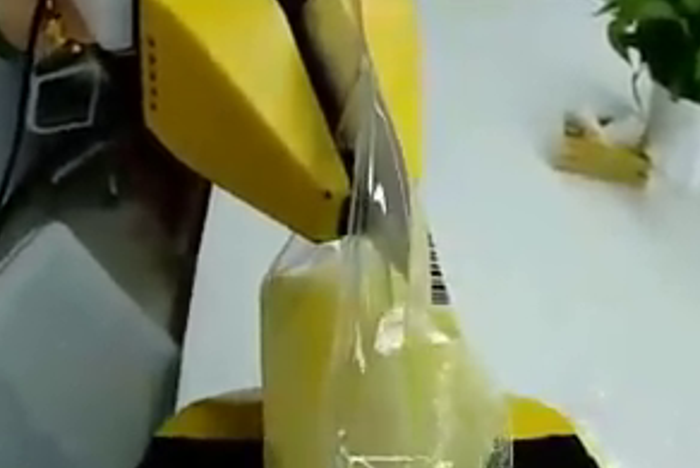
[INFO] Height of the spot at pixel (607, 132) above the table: 65 mm
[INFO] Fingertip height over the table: 242 mm
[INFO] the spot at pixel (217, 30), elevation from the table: 338 mm
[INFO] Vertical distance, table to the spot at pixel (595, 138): 59 mm
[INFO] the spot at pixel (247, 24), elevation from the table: 338 mm
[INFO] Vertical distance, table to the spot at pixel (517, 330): 0 mm
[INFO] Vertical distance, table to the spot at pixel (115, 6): 337 mm
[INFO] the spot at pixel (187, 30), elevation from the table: 338 mm
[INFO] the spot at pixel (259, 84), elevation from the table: 332 mm
